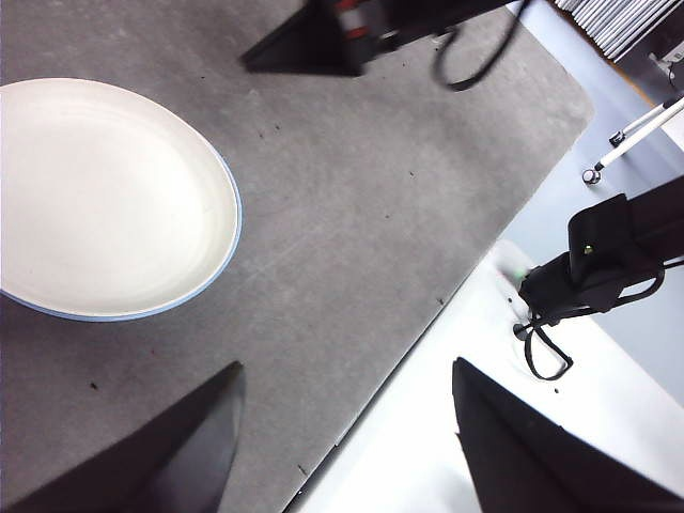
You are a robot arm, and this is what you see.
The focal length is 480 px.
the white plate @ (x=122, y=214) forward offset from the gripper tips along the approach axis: 233 millimetres
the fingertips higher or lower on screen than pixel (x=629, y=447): higher
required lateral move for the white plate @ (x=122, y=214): left
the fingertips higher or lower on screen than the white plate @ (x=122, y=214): lower
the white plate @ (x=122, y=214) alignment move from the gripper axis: left by 164 millimetres and down by 23 millimetres
